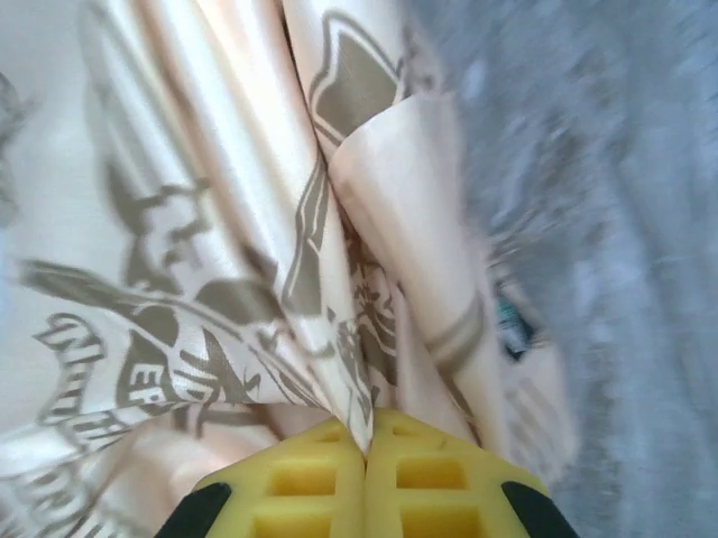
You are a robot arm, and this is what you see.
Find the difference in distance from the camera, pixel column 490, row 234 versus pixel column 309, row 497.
Looks like 209 millimetres.
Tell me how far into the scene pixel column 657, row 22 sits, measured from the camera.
Roughly 388 millimetres.
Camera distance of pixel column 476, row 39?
The camera is 298 millimetres from pixel column 476, row 39.
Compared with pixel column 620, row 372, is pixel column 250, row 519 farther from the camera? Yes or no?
No
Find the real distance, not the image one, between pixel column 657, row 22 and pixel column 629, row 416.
About 346 millimetres, straight-line.
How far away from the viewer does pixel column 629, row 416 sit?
Roughly 283 millimetres from the viewpoint.
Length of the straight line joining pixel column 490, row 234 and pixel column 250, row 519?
It's about 239 millimetres.
